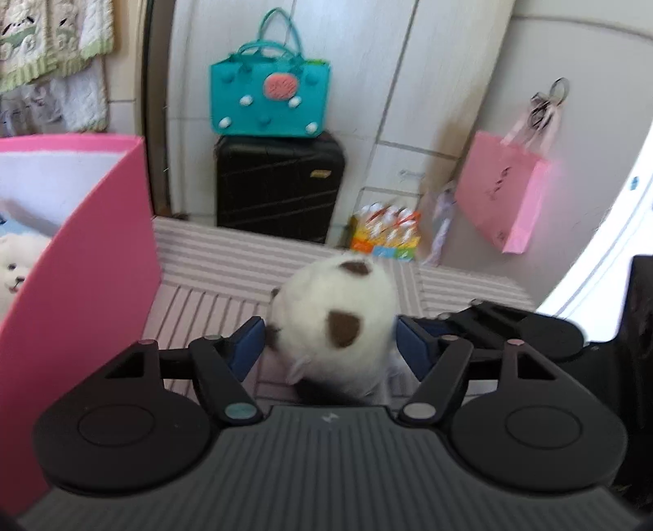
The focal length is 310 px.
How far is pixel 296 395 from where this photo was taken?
16.0cm

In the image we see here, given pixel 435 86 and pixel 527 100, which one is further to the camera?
pixel 435 86

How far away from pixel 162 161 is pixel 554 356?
1115 mm

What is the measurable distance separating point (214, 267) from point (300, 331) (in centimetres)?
11.2

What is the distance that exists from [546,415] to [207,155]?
1006 mm

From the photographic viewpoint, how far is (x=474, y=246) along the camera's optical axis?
2.883ft

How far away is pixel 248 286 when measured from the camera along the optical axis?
0.214 m

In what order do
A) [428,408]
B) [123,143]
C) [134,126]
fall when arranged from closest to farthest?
[428,408] → [123,143] → [134,126]

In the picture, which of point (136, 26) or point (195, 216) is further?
point (195, 216)

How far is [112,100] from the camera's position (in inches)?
30.11

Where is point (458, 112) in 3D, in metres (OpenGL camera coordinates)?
(0.437, 0.469, -0.881)

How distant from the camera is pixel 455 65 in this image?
2.517ft

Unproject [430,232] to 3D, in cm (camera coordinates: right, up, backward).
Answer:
(36.8, 7.3, -105.0)

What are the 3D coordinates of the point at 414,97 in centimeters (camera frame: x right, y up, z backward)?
(26.9, 48.4, -84.0)

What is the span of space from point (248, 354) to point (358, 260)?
7.9 cm

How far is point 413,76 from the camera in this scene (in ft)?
2.601

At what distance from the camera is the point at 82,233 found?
9.1 centimetres

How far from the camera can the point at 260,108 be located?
65.6 centimetres

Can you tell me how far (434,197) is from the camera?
1034 millimetres

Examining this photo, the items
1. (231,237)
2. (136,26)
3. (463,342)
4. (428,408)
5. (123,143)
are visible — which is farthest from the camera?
(136,26)

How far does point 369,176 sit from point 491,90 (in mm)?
547

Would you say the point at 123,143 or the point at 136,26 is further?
the point at 136,26

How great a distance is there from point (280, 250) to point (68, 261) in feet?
0.580
